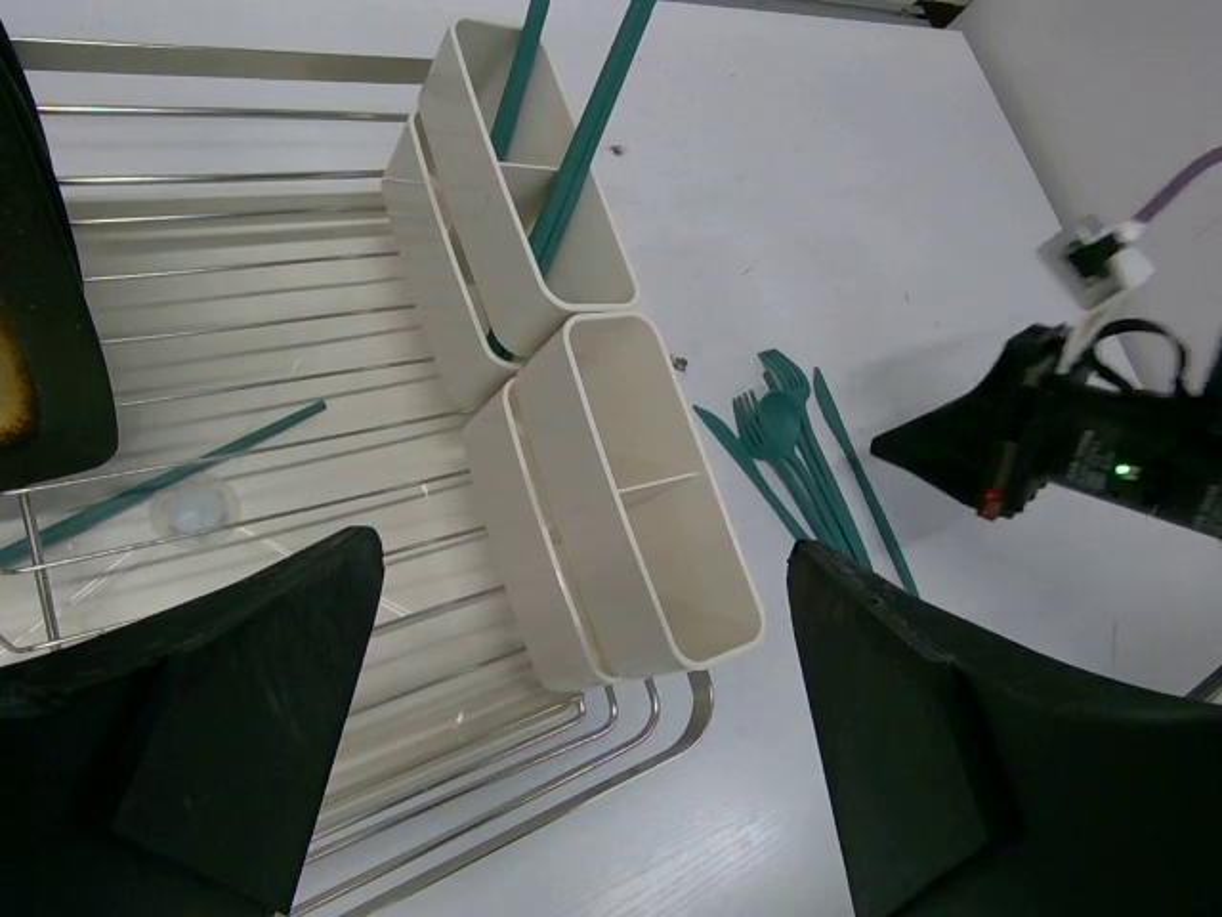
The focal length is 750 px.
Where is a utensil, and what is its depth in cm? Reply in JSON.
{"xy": [722, 434], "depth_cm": 50.6}
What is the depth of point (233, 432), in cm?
35.8
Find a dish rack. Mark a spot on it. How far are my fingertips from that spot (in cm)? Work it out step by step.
Where the fingertips would meet: at (580, 549), depth ~ 14.9 cm
Dish rack: at (243, 281), depth ~ 38.1 cm
Ahead = object depth - fingertip depth = 38.1 - 14.9 = 23.2 cm
Right of the fingertips ~ -18.2 cm
Down from the fingertips ~ -11.0 cm
Distance = sqrt(ahead**2 + right**2 + down**2) = sqrt(23.2**2 + (-18.2)**2 + (-11.0)**2) = 31.5 cm
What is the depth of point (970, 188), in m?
0.736
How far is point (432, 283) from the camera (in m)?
0.328
